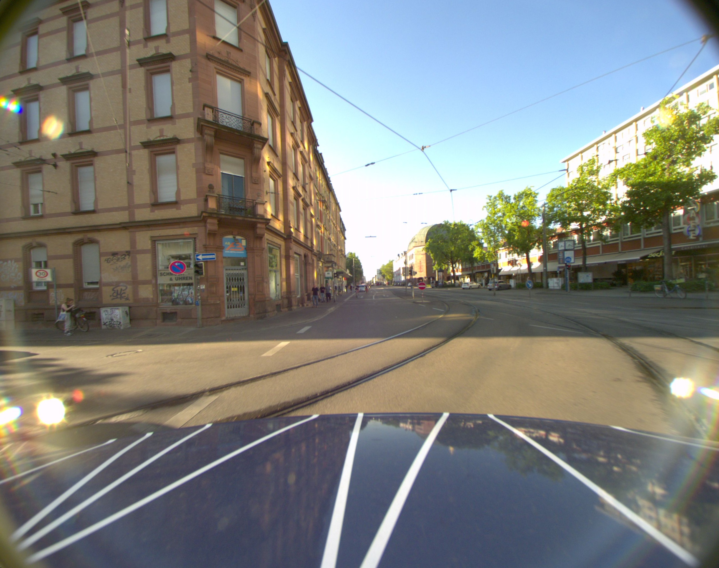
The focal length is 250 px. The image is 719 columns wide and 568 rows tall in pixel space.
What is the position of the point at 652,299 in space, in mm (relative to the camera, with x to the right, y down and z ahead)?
(19454, 846, 16833)

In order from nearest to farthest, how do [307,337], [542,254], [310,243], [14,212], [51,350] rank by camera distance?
[307,337], [51,350], [14,212], [310,243], [542,254]

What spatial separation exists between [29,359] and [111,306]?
17.0 ft

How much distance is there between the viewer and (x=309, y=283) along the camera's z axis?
69.9 feet

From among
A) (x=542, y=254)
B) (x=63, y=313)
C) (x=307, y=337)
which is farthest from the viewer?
(x=542, y=254)

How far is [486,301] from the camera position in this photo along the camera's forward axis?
67.6 feet

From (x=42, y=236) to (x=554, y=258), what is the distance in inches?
2043

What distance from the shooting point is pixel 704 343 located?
6.06 meters

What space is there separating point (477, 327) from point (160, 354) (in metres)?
10.3

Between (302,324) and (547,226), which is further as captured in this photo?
(547,226)

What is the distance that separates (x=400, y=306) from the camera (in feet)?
64.8

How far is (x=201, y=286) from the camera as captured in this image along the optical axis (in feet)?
36.9

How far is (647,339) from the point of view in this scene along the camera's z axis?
6617mm

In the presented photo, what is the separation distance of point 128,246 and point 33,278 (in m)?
6.44

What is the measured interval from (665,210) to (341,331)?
93.7ft

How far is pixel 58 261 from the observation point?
1258 cm

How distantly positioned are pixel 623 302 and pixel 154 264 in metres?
26.9

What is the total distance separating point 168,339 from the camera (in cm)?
1002

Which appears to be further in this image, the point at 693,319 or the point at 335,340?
the point at 693,319

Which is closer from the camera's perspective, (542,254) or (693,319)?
(693,319)

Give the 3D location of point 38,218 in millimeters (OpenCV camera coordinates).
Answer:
(-16427, -3471, 12880)

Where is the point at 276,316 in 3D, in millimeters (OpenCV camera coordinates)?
(-4656, 1610, 13901)

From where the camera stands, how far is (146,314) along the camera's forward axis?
458 inches
